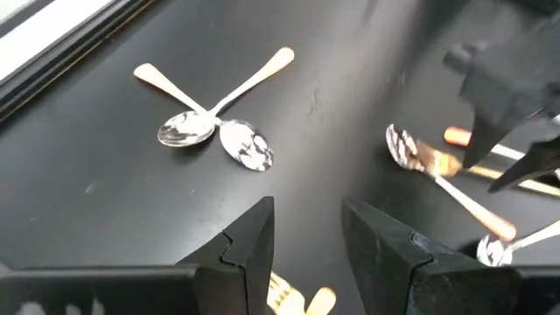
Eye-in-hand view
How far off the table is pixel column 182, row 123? 27 mm
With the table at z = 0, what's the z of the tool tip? 178 mm
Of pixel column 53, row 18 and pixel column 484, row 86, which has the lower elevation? pixel column 53, row 18
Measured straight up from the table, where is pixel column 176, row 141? 27 mm
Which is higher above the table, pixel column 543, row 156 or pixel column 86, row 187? pixel column 543, row 156
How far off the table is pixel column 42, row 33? 16 mm
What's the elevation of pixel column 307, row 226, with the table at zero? 0 mm
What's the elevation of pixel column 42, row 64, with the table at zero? 16 mm
